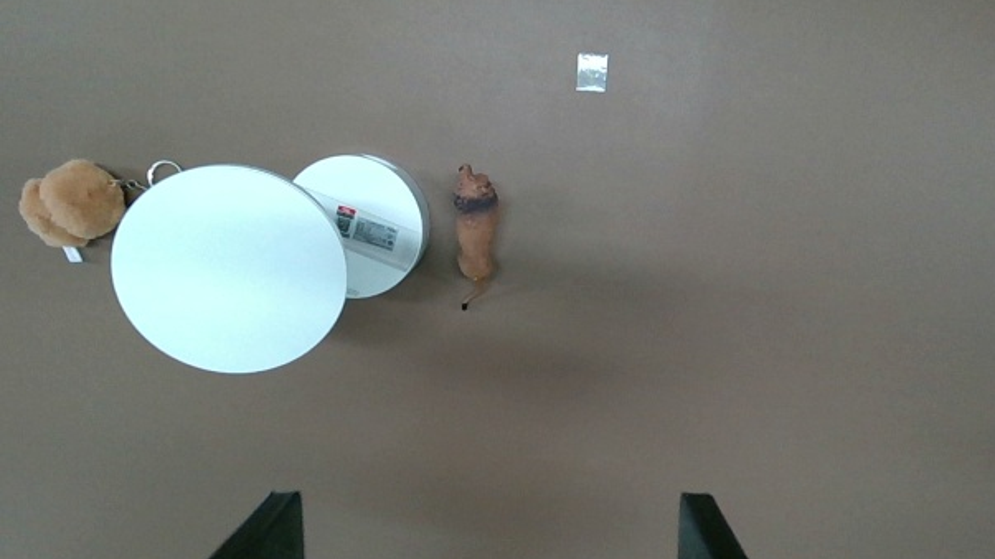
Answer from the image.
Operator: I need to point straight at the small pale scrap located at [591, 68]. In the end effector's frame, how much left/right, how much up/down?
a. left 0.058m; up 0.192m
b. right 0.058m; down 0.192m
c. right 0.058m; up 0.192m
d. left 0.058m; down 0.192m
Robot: c
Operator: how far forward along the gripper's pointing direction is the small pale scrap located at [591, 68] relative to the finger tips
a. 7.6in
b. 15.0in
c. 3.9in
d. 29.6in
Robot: b
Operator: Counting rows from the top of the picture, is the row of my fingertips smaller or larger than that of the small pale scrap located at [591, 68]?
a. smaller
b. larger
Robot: b
